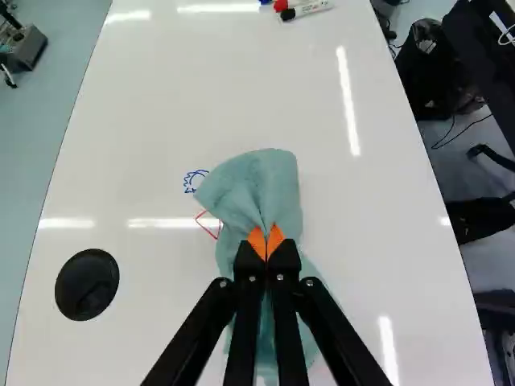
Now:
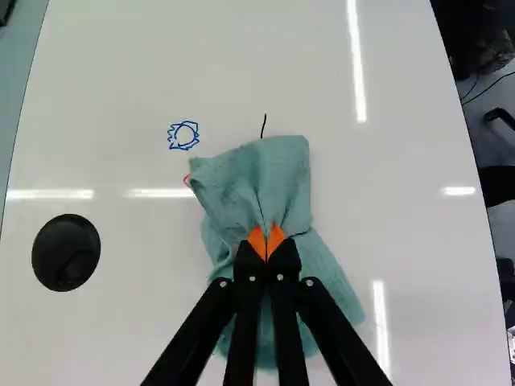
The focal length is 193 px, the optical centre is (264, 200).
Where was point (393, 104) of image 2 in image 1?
[370, 155]
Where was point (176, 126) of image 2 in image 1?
[191, 174]
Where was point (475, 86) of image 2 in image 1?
[455, 125]
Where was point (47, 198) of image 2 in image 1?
[74, 234]
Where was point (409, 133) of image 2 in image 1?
[385, 180]
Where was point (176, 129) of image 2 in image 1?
[191, 177]
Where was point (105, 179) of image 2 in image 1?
[128, 218]
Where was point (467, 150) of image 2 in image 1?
[436, 193]
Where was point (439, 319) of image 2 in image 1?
[425, 347]
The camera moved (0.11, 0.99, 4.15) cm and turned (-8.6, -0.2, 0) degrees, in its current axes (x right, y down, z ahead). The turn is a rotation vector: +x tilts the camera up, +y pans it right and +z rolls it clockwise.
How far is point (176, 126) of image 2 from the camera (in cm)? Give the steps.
Match in image 1: (191, 174)
Lens distortion: small
Without the rotation = (191, 174) rotated by (8.6, 0.2, 0) degrees = (189, 144)
Shift in y = 144 - 126 = 18 px
Pixels from centre = 144 - 200 = -56 px
Depth = (focal length * move down - pixels from centre * move ahead) / shift = (193 * 0.99 - (-56) * 4.15) / 18 = (191.07 - (-232.4)) / 18 = 423.47 / 18 = 23.5 cm
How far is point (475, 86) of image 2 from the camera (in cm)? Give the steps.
Match in image 1: (455, 125)
Lens distortion: too large to triangulate
Depth ~ 109.6 cm
